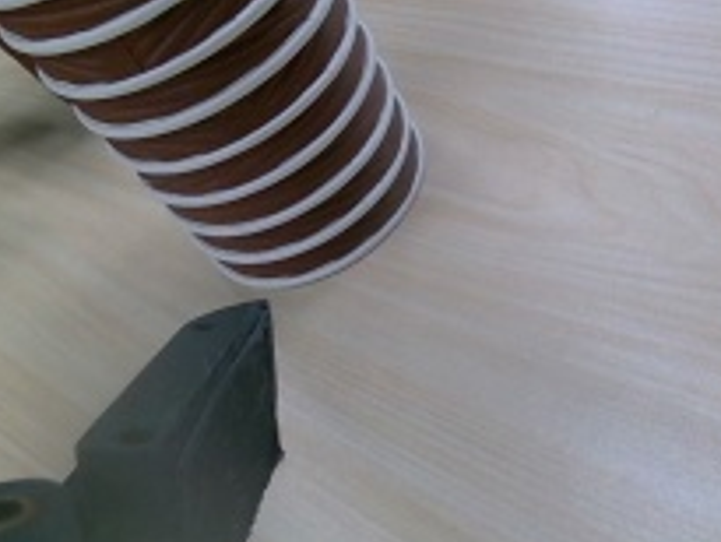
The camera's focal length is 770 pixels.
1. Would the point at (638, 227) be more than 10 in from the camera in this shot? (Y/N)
N
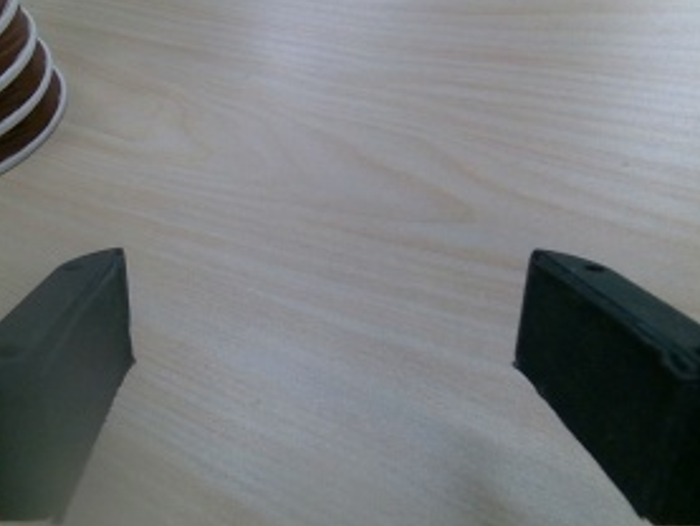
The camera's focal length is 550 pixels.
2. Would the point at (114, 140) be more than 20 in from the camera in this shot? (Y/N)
N
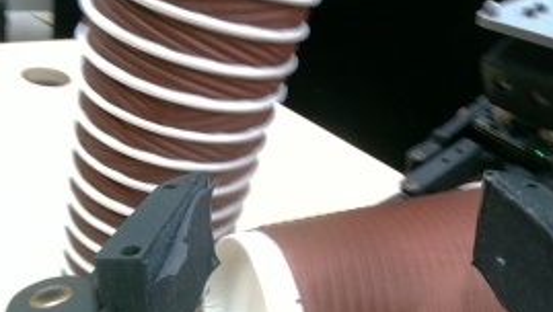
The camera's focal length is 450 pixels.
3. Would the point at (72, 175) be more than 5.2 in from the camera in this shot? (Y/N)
Y
